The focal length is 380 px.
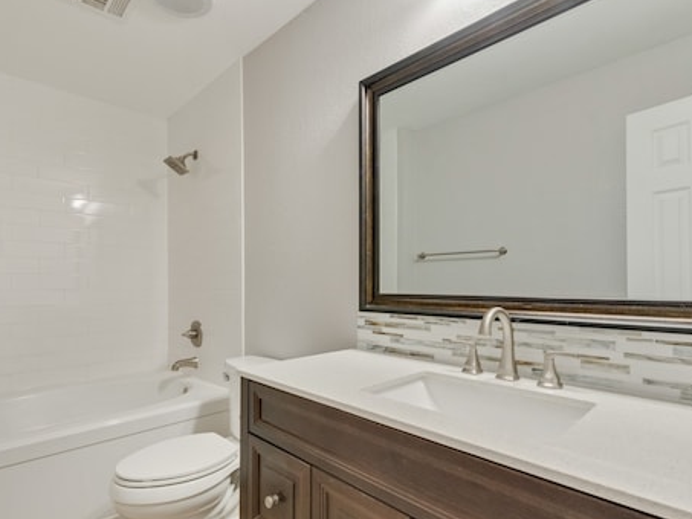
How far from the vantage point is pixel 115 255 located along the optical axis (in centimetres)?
257

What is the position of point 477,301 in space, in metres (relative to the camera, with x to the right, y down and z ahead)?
(0.38, 0.13, 1.16)

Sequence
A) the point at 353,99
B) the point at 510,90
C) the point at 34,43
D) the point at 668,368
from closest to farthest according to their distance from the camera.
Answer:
the point at 668,368
the point at 510,90
the point at 353,99
the point at 34,43

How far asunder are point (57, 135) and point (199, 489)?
232 centimetres

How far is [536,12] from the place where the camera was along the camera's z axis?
43.4 inches

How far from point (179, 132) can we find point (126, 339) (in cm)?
152

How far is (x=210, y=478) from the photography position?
1364 mm

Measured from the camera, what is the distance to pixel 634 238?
0.93 meters

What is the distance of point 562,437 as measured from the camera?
0.63 m

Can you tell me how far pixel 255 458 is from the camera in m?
1.03

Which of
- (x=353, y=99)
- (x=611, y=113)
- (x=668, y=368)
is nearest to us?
(x=668, y=368)

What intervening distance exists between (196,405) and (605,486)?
191 cm

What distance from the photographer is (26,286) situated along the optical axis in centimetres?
218

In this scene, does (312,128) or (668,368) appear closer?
(668,368)

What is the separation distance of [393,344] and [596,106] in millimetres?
881

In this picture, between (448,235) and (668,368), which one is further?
(448,235)

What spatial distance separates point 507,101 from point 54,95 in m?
2.65

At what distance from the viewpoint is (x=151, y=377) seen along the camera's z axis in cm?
242

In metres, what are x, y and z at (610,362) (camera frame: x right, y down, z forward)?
(0.61, 0.24, 0.91)

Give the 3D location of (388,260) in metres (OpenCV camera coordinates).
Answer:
(0.15, 0.01, 1.41)

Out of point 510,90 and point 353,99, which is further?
point 353,99

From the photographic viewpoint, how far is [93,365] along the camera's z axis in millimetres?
2404

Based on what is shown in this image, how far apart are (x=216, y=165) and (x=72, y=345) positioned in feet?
4.87
